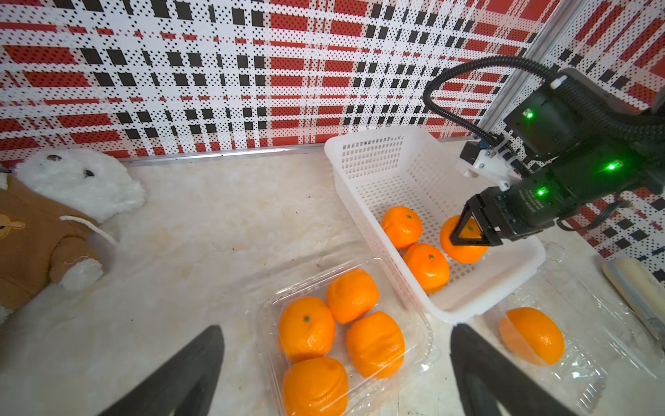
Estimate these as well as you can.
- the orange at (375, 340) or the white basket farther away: The white basket
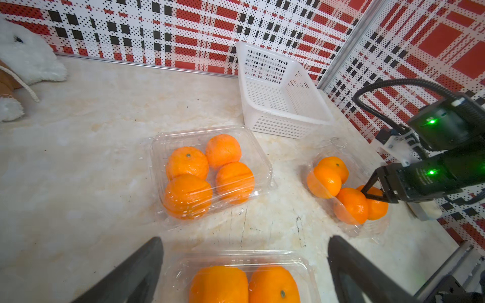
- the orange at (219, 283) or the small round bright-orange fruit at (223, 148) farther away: The small round bright-orange fruit
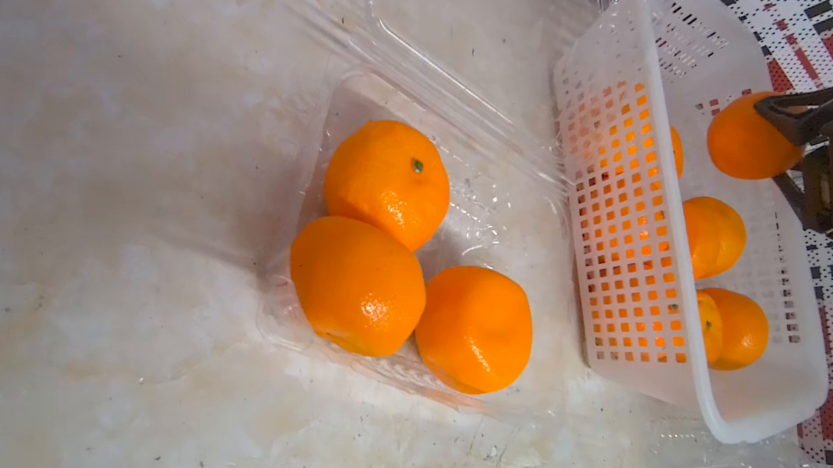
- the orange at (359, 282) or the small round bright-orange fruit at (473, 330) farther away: The small round bright-orange fruit
